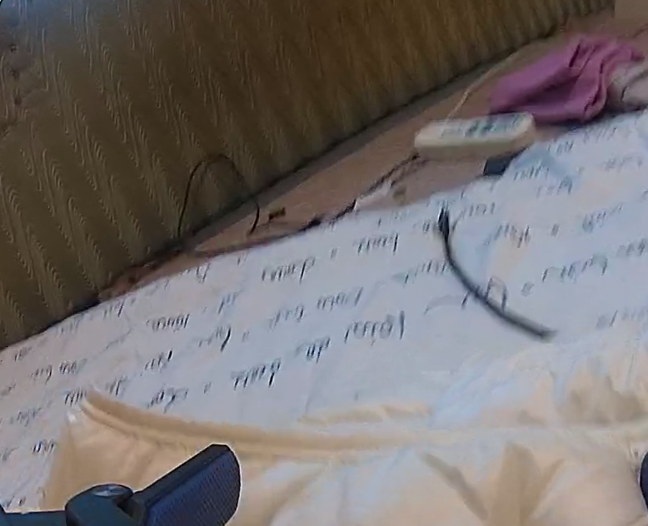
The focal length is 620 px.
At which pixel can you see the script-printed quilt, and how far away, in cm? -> (x=366, y=281), 43.5 cm
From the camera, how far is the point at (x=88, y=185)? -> About 91.3 cm.
